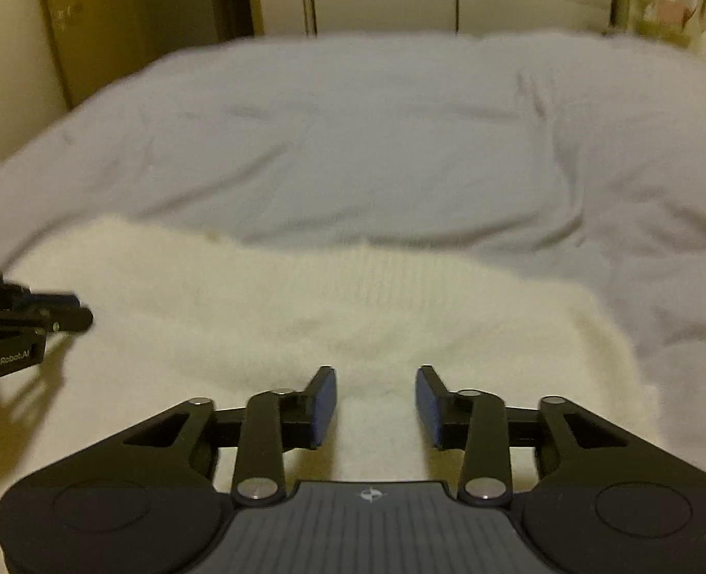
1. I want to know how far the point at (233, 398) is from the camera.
Maybe 150 millimeters.
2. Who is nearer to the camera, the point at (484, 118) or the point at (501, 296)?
The point at (501, 296) is closest.
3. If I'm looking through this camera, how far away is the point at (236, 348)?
I'd say 166 millimeters.
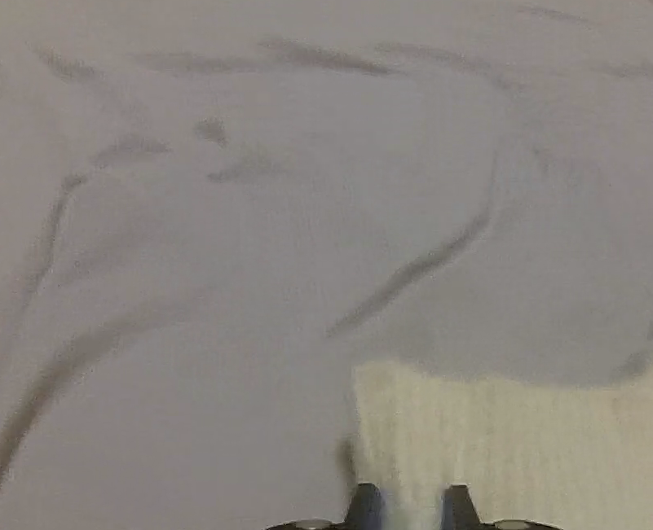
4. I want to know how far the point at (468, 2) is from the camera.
Maybe 582 millimeters.
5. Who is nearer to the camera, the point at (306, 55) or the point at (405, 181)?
The point at (405, 181) is closest.
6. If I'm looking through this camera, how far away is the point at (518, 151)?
I'd say 373 millimeters.
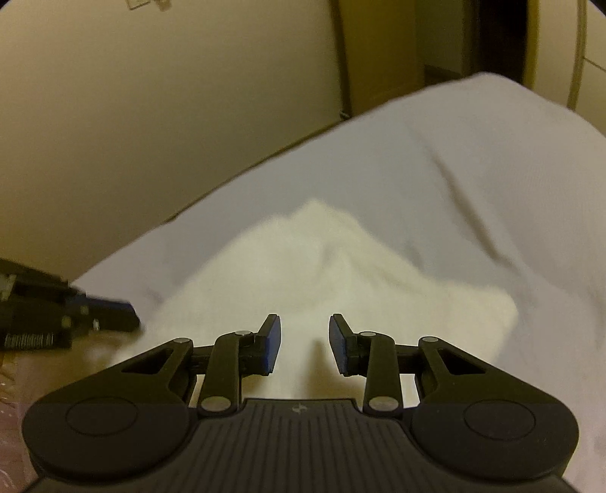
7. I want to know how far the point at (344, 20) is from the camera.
Maybe 858 millimeters.
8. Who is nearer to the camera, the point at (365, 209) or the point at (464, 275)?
The point at (464, 275) is closest.
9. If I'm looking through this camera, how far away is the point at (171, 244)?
I'd say 307 millimeters.
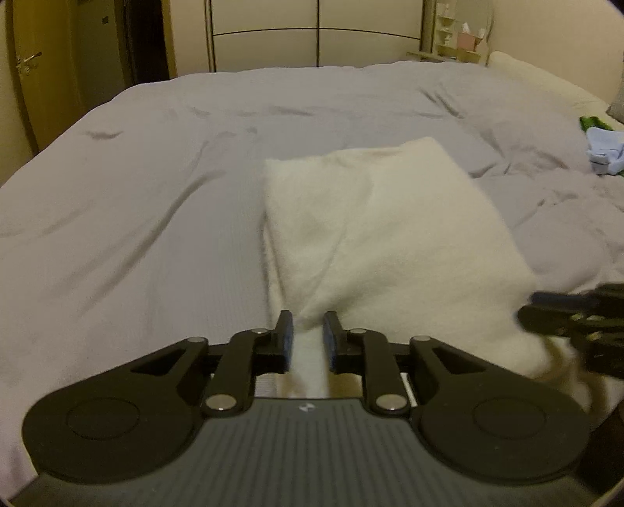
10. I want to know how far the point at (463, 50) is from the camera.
Maybe 1384 millimeters.
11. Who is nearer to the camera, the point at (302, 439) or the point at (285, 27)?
The point at (302, 439) is closest.
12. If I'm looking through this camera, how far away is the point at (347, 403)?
I'd say 62 millimeters.
